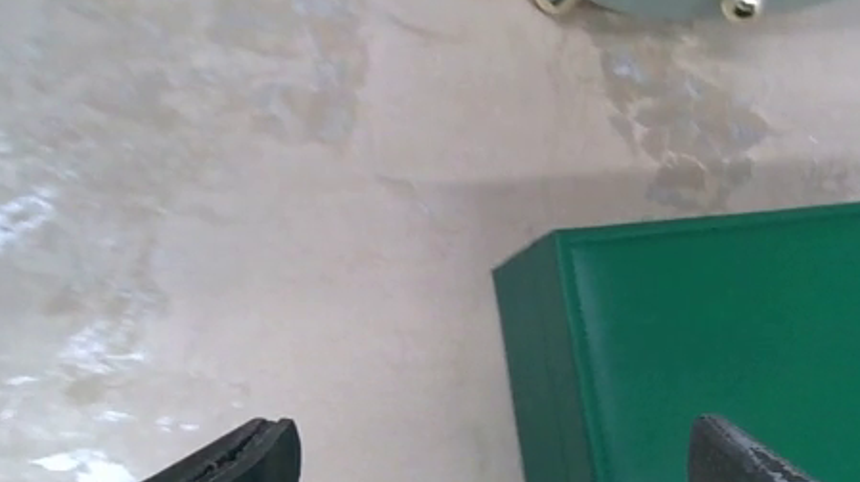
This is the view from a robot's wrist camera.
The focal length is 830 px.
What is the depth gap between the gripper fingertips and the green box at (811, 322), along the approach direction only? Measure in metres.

0.145

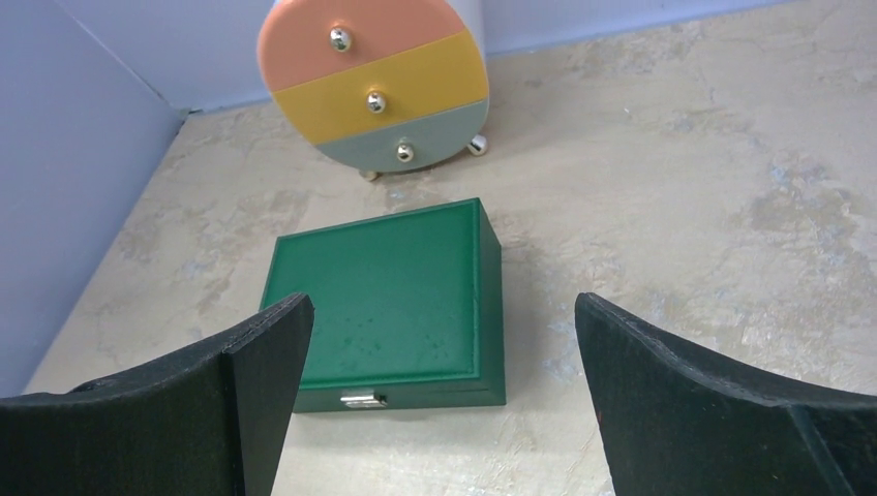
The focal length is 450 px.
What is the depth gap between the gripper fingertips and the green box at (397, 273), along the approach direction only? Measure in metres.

0.160

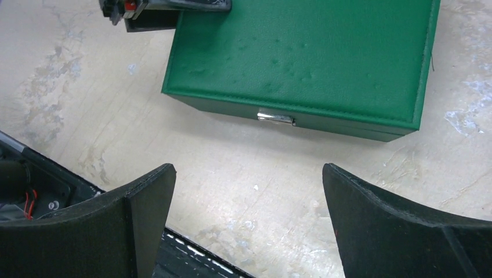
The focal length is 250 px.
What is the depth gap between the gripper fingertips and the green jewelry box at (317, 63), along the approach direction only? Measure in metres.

0.105

